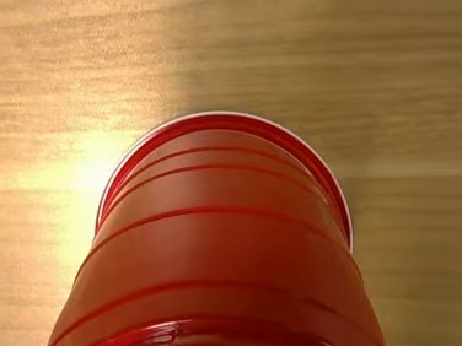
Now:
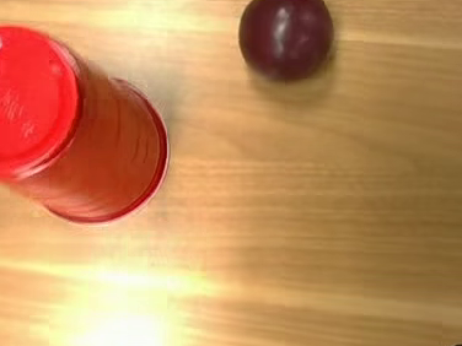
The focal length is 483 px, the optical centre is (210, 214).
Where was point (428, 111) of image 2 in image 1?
[456, 277]
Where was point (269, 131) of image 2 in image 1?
hidden
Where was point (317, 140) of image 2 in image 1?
hidden
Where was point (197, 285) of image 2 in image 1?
out of view
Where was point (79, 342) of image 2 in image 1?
out of view
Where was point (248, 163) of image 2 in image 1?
out of view
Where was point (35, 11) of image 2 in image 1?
out of view
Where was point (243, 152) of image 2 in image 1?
out of view
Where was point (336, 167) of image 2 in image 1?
out of view
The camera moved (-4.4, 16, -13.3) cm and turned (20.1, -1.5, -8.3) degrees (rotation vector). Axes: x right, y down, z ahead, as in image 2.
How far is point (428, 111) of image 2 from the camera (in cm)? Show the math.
Same point in image 1: (456, 277)
Lens distortion: small
Without the rotation = (456, 277) rotated by (-20.1, 1.5, 8.3) degrees = (480, 512)
Disparity in y = 512 - 111 = 401 px
Pixels from centre = 512 - 214 = 298 px
Depth = (focal length · move down - pixels from centre · move ahead) / disparity = (483 · 16 - 298 · (-13.3)) / 401 = (7728 - (-3963.4)) / 401 = 11691.4 / 401 = 29.2 cm
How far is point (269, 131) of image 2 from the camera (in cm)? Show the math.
Same point in image 1: hidden, so can't triangulate
Estimated depth ≈ 29.6 cm
